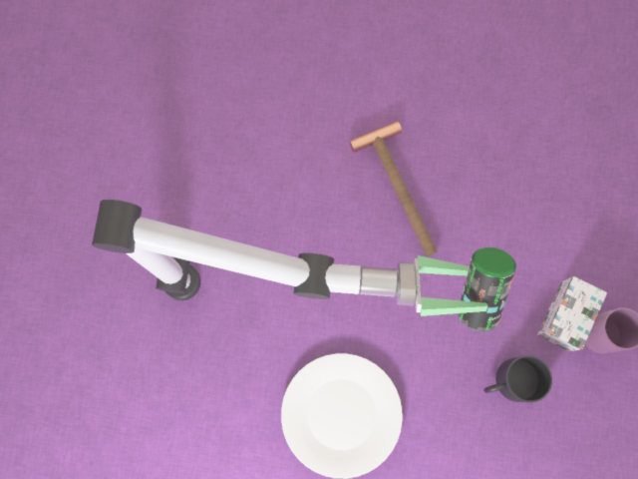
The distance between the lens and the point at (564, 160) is 1.47 m.
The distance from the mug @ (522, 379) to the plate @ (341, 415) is 0.36 m.
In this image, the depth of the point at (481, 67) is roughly 1.52 m.
